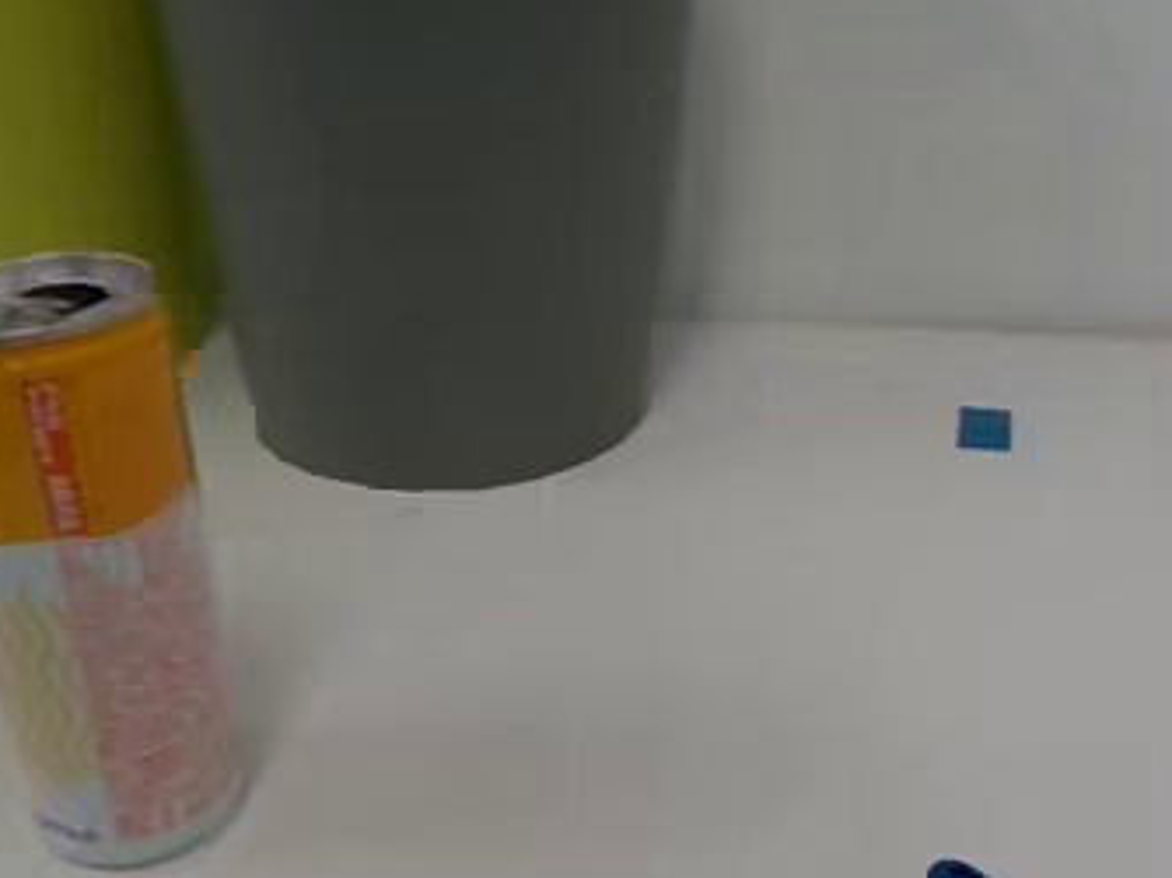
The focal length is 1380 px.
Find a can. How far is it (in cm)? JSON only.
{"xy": [96, 571], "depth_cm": 27.9}
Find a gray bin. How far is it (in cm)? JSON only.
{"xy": [442, 103], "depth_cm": 41.0}
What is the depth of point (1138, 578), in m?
0.398
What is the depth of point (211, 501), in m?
0.486
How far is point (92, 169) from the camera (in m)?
0.531
